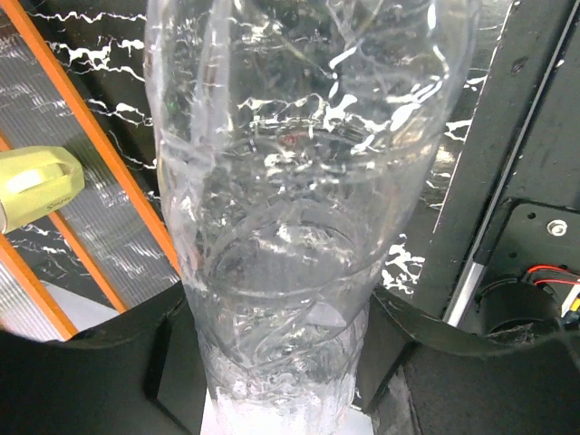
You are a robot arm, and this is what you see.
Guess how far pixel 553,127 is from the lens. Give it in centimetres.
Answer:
It's about 27.0 centimetres away.
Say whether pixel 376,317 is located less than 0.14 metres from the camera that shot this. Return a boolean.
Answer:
True
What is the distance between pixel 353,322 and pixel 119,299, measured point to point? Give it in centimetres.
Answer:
It comes to 54.8 centimetres.
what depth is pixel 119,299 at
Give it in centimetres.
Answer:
The depth is 55.6 centimetres.
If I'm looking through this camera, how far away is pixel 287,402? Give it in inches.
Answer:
Roughly 4.0 inches.
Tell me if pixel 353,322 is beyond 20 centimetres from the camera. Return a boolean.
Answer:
False
